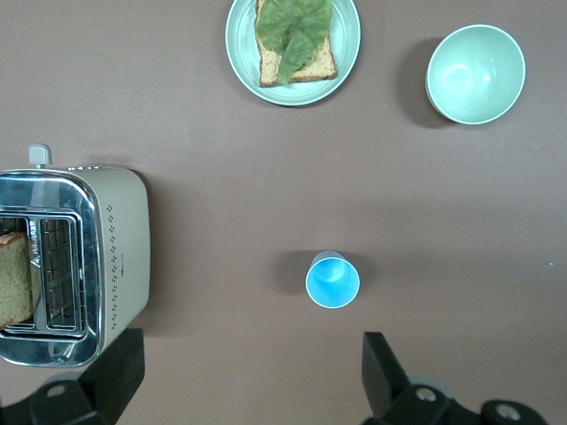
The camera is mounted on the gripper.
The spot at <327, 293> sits 22.8 inches from the camera.
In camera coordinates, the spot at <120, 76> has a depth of 22.7 inches.
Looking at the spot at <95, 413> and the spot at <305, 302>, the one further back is the spot at <305, 302>.
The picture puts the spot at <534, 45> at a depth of 22.1 inches.
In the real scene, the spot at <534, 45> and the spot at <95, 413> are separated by 27.6 inches, point to point.
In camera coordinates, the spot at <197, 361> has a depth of 25.6 inches.
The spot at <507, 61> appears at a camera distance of 21.0 inches.
